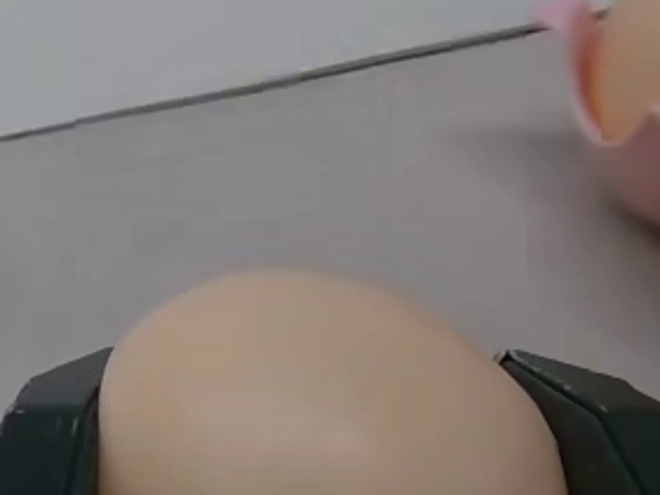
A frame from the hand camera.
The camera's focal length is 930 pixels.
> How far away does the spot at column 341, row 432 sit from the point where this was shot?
Looks like 7.6 cm.
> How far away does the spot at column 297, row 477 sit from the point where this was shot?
Looks like 7.4 cm.
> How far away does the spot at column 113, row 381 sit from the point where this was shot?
Looks like 8.2 cm.
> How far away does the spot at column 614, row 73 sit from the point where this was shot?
Looks like 14.8 cm.
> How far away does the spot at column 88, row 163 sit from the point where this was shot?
Looks like 16.9 cm.
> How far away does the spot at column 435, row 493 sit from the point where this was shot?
Looks like 7.5 cm.
